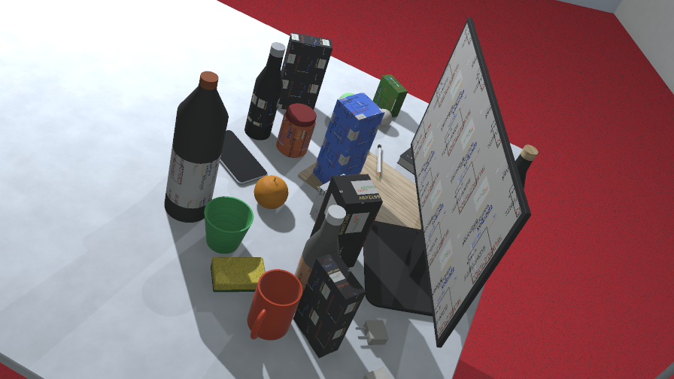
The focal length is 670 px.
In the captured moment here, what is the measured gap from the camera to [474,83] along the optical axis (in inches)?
44.84

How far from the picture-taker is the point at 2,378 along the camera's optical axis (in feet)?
6.254

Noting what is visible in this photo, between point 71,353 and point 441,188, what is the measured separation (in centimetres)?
67.2

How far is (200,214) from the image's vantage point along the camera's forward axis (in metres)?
1.270

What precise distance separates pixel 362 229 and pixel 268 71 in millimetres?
412

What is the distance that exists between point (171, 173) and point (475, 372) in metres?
1.566

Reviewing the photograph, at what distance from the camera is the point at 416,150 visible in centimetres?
139.5

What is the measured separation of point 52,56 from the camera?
4.974ft

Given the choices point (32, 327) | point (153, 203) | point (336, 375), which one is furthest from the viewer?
point (153, 203)

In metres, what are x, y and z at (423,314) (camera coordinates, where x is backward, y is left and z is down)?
(-1.259, -0.164, 0.237)

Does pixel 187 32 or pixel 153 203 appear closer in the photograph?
pixel 153 203

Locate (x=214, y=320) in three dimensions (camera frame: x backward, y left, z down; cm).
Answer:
(-113.2, 20.8, 22.3)

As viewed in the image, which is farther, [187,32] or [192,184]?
[187,32]

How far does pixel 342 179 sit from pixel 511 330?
1.620m

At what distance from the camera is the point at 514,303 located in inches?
105.10

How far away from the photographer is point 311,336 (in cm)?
113.8

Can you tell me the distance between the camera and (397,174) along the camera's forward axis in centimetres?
154.3

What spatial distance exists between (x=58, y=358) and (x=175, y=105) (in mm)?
672

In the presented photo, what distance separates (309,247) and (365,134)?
340 millimetres

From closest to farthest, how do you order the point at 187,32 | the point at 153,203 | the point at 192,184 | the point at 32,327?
the point at 32,327 → the point at 192,184 → the point at 153,203 → the point at 187,32

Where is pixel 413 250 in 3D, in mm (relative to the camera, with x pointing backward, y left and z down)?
(-1316, -151, 121)

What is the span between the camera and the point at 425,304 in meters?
1.268
